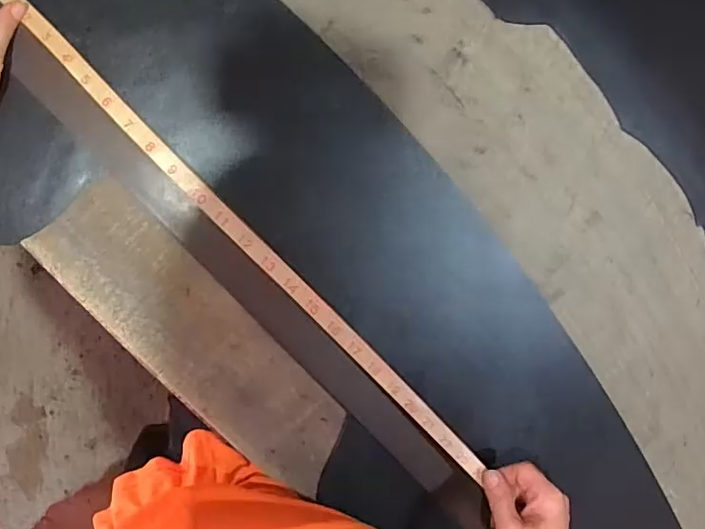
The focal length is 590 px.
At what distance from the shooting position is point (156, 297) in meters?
0.458

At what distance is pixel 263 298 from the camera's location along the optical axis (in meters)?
0.474

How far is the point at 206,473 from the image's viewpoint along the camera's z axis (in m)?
0.468

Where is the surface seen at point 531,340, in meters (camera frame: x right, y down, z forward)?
(0.174, 0.070, 0.541)

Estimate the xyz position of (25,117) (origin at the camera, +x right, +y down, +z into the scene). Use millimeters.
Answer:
(-256, -121, 408)

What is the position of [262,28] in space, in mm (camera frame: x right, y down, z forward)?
(-65, -191, 447)

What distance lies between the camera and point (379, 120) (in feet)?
1.575

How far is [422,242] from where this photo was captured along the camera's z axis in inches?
19.75

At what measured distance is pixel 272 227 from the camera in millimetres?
468

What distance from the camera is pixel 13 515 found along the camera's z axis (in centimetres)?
126.1

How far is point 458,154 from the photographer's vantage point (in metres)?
0.498

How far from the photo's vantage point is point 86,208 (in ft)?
1.423
